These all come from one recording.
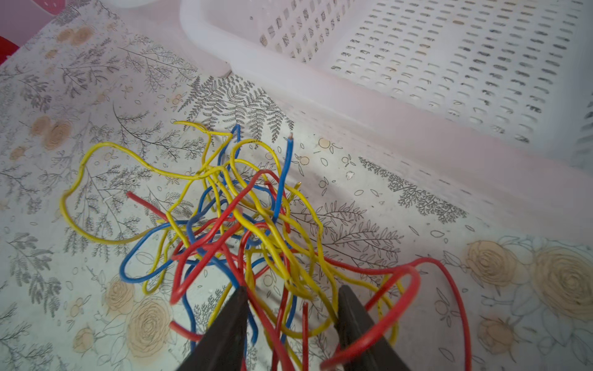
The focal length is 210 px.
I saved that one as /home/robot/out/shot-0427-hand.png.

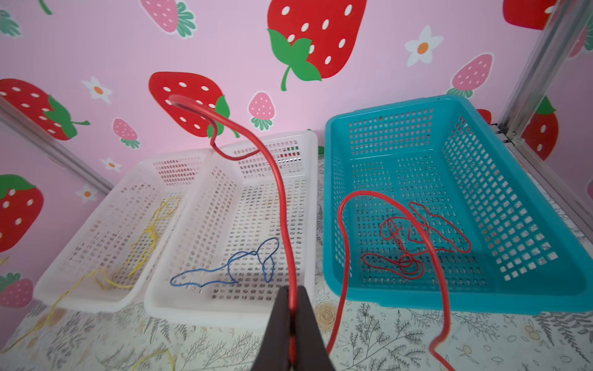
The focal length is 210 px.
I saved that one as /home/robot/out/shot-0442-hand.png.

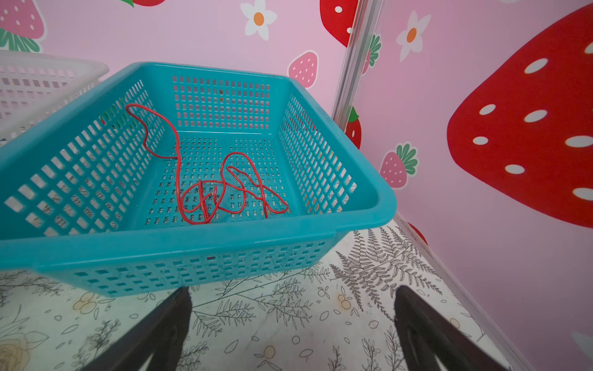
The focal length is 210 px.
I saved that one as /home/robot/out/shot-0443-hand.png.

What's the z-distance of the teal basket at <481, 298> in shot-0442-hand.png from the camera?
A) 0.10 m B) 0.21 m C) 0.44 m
B
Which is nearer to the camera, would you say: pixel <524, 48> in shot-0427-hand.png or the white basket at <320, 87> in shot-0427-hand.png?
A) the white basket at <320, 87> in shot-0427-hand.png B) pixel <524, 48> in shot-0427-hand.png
A
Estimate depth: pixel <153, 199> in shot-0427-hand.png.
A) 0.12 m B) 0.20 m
B
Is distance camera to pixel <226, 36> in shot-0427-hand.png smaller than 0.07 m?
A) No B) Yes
A
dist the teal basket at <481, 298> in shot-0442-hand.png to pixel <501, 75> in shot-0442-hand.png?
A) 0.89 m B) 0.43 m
B
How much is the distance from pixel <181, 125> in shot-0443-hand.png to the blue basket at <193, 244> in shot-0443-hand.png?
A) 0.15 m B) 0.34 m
B
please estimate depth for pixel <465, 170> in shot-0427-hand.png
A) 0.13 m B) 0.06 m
B
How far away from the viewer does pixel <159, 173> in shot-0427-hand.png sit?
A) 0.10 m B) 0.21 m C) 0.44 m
B
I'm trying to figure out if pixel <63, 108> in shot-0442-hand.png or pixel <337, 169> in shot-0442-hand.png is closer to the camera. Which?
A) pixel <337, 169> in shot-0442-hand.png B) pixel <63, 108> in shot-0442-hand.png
A
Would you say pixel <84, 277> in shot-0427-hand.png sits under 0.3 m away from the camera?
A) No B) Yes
B
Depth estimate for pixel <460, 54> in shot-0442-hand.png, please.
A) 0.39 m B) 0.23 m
A
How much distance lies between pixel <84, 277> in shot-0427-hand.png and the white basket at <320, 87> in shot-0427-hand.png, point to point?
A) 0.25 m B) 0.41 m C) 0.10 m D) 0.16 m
A
